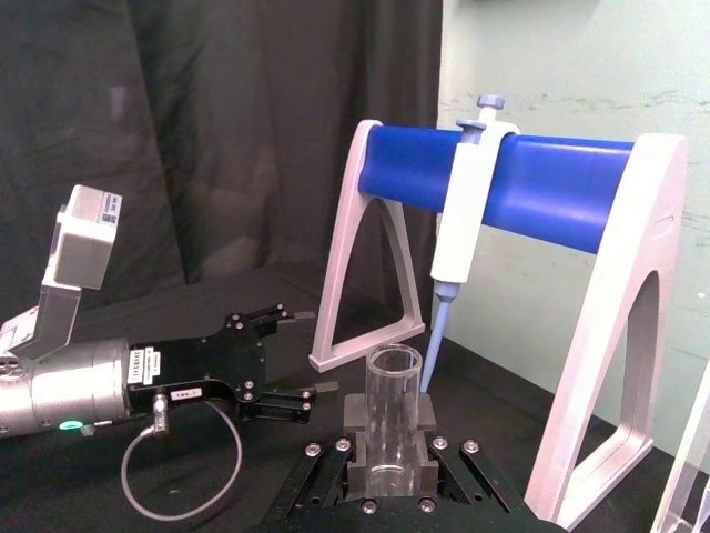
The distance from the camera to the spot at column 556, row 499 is 0.289 m.
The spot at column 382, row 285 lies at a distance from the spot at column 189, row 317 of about 0.444 m.
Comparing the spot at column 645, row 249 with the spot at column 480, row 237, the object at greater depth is the spot at column 480, row 237.
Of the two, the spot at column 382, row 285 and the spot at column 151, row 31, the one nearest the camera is the spot at column 151, row 31.
